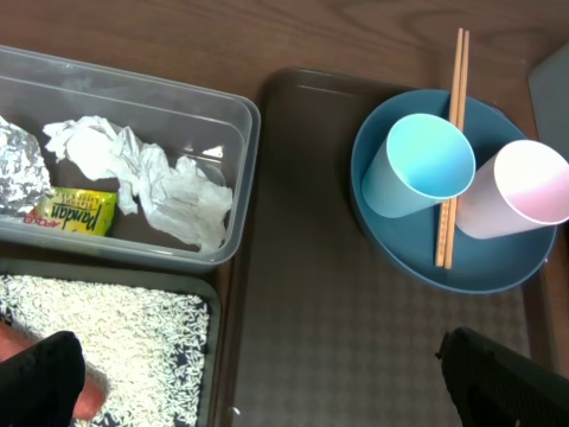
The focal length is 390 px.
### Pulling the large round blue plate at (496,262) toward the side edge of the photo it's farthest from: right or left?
left

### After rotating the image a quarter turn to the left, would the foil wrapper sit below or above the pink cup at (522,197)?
below

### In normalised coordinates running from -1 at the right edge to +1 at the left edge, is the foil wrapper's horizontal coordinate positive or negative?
positive

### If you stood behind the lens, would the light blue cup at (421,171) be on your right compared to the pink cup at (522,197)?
no

